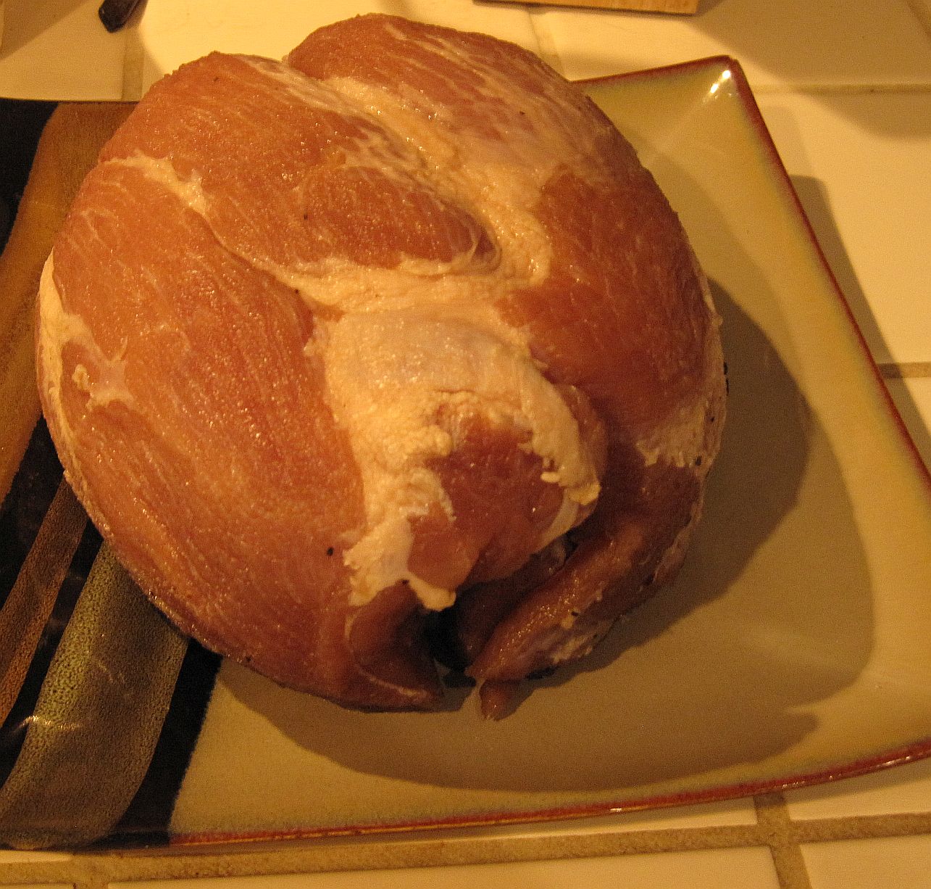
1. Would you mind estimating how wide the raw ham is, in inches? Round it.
From the image, the width of the raw ham is estimated at 7 in.
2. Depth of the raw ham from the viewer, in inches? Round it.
The z-distance from the camera to the raw ham is 13 in.
